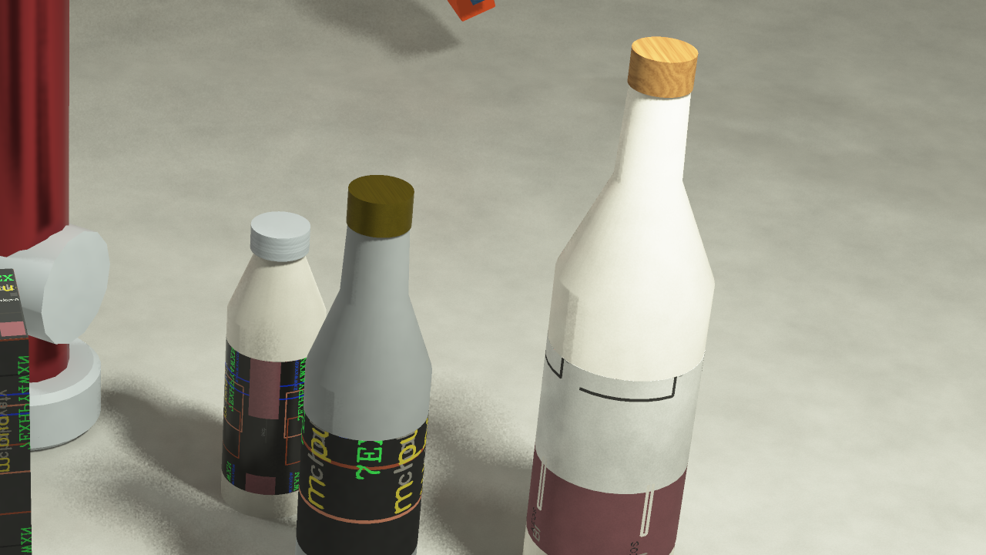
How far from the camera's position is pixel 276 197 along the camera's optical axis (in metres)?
1.499

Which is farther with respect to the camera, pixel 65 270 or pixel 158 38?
pixel 158 38

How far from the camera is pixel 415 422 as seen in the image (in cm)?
103.9

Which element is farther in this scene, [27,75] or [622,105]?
[622,105]

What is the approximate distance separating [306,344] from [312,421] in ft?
0.302

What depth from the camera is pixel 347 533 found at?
1054 mm

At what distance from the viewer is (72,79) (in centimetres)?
164.1

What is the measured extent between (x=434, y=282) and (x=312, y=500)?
37.4cm

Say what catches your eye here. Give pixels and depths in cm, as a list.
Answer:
- bottle [625,338]: 101.9 cm

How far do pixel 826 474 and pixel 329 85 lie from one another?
58.3 centimetres

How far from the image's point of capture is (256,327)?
1.115m

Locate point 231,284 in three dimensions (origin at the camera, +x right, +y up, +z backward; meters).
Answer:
(-0.164, -0.004, -1.388)

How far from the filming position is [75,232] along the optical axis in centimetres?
117.0

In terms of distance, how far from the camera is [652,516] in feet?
3.520

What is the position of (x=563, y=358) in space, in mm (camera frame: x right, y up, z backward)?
(33, -38, -1043)

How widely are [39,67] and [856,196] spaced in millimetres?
676

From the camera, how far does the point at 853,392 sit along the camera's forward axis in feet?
4.383

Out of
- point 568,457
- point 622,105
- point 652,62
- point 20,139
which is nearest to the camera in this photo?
point 652,62
